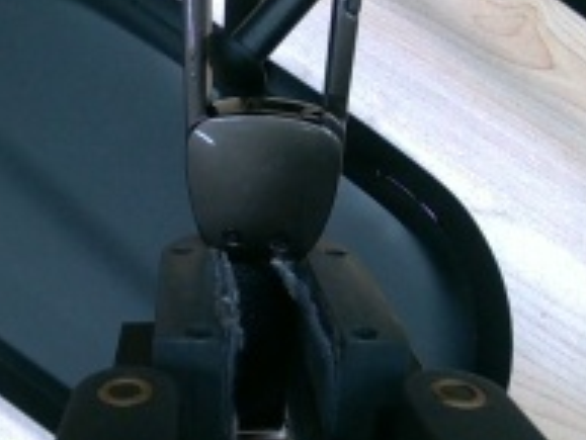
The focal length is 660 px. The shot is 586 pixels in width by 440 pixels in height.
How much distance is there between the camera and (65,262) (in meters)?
0.254

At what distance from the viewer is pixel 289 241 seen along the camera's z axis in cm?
10.4

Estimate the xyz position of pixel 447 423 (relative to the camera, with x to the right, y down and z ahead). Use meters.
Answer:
(0.016, 0.021, 0.070)

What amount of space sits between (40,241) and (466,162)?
0.174m

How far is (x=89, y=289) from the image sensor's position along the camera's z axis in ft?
0.832

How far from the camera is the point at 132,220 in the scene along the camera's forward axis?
0.259 metres

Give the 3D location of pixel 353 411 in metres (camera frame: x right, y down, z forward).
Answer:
(0.007, 0.023, 0.079)

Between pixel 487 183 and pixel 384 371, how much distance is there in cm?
21.5

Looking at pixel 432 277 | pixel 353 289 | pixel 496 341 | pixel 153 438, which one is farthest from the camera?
pixel 432 277

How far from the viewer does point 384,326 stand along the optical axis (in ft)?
0.272

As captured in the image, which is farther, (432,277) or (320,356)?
(432,277)

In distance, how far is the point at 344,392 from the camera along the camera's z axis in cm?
7.9

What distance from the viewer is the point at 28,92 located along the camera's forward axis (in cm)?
25.9

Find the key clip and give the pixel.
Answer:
(271, 98)

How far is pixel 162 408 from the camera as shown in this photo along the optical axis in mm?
68

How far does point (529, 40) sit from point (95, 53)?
17.7cm

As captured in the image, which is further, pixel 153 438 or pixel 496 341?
pixel 496 341

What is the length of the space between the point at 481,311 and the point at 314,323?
189 millimetres
